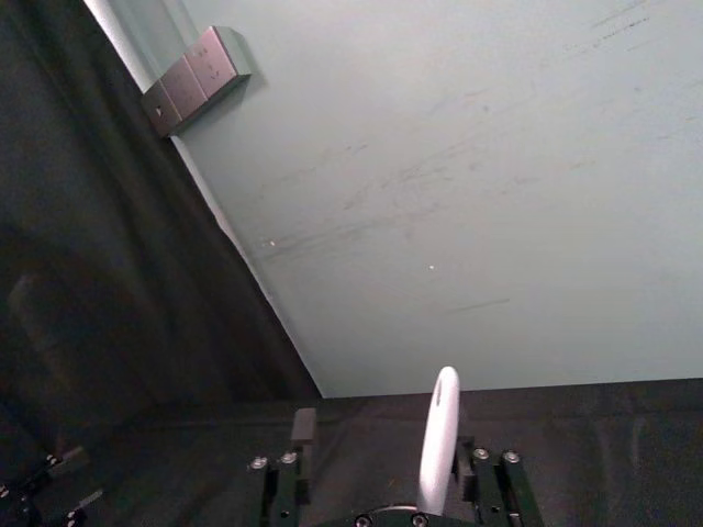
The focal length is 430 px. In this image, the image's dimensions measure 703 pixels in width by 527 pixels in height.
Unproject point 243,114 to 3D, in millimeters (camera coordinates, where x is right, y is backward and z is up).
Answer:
(-207, -830, 289)

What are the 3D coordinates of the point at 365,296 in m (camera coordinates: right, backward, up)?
(0.029, -0.882, -0.066)

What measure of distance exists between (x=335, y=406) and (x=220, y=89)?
59.7 cm

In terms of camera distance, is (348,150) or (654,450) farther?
(348,150)

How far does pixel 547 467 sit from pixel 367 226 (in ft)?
1.78

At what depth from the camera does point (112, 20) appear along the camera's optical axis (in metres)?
0.87

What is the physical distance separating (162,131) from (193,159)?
3.31 inches

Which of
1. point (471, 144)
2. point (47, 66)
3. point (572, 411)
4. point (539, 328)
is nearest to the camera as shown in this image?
point (572, 411)

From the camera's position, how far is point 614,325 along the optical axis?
0.67m

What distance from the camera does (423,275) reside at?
79.5 centimetres

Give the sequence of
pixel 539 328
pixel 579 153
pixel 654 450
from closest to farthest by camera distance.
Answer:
pixel 654 450
pixel 579 153
pixel 539 328

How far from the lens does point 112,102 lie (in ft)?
2.88

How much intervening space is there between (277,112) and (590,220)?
21.84 inches

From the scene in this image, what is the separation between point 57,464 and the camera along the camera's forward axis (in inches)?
17.22

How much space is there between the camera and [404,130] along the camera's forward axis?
695mm

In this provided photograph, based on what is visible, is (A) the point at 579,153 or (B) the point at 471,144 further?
(B) the point at 471,144

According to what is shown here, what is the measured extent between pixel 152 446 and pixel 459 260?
59.9 centimetres

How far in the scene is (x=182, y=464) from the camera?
23.39 inches

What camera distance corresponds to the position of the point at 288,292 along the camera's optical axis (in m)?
0.98

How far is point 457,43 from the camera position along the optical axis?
60.6 centimetres

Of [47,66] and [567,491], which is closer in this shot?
[567,491]

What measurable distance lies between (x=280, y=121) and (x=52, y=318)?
1.884 ft

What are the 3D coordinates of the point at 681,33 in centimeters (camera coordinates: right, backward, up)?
(38.2, -49.6, 26.7)
